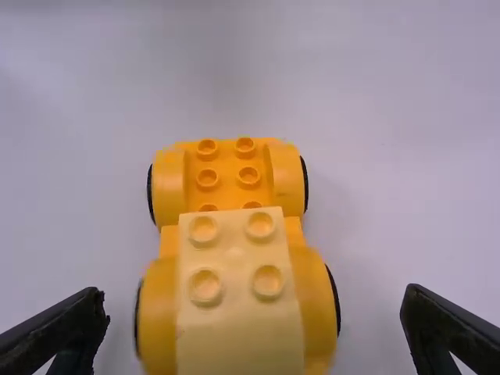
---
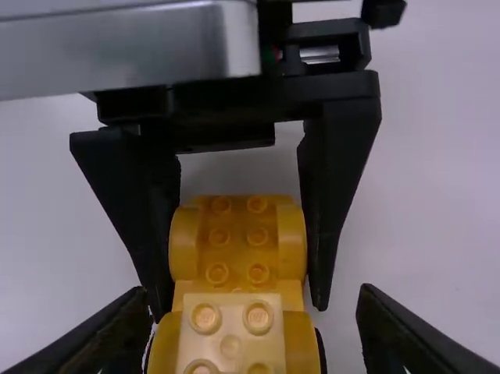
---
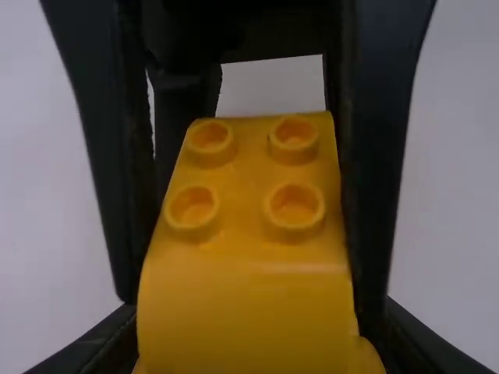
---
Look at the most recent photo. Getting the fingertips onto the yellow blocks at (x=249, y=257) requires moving 0.1 centimetres to the left, 4.2 centimetres up and 3.2 centimetres back.
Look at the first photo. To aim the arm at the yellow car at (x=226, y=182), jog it 1.1 centimetres to the left and 2.2 centimetres up.
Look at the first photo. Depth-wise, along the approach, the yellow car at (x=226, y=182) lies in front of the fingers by 4.2 centimetres.
